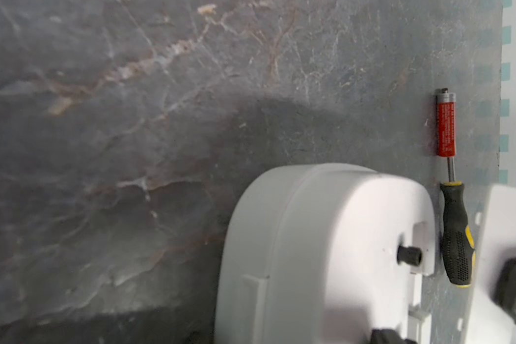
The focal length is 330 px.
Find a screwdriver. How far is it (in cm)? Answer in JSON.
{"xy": [457, 246], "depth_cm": 27.5}
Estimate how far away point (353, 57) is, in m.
0.16
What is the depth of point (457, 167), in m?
0.33
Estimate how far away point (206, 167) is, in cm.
9.8
